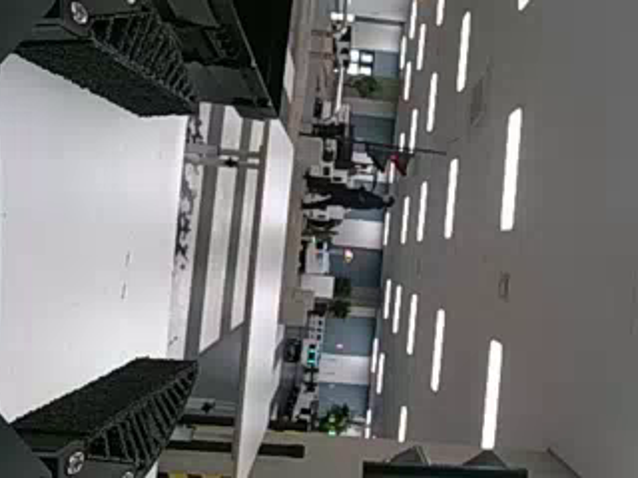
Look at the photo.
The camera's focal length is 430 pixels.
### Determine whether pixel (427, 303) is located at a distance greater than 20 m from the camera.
No

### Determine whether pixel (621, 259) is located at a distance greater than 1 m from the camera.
Yes

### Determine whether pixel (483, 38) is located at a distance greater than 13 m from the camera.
No

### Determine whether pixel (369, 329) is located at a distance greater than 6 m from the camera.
Yes

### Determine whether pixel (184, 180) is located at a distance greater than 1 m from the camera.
Yes

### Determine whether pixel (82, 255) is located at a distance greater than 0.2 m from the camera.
Yes

